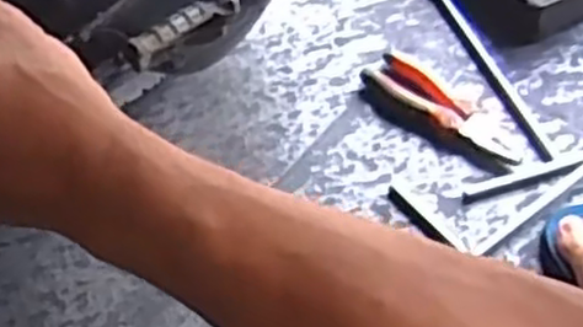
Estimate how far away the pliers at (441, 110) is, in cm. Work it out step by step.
Edges: (370, 65), (510, 168)
Actual size parallel to the image plane: about 16.9 cm
Apparent size = sqrt((510 - 370)^2 + (168 - 65)^2) = 174 px
Focal length: about 880 px
Depth = focal length * actual size / apparent size = 880 * 16.9 / 174 = 85.5 cm
